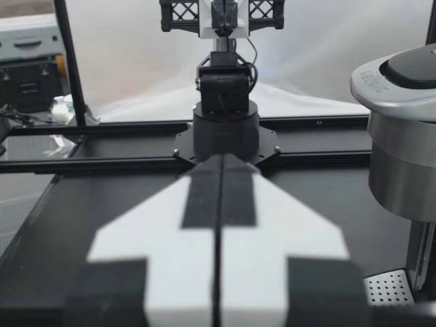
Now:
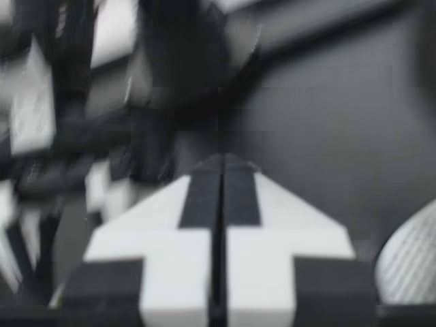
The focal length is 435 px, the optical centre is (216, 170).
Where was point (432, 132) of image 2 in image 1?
[390, 235]
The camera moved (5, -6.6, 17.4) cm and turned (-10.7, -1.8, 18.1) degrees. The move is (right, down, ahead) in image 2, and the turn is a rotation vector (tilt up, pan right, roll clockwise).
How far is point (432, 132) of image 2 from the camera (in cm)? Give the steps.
In image 1: (390, 235)
Lens distortion: small
Without the rotation = (390, 235) rotated by (10.7, 1.8, -18.1) degrees = (405, 95)
Disparity in y = 95 - 132 = -37 px
Pixels from centre = 95 - 170 = -75 px
Depth = (focal length * move down - pixels from centre * move ahead) / disparity = (435 * (-6.6) - (-75) * 17.4) / (-37) = (-2871 - (-1305)) / (-37) = -1566 / (-37) = 42.3 cm
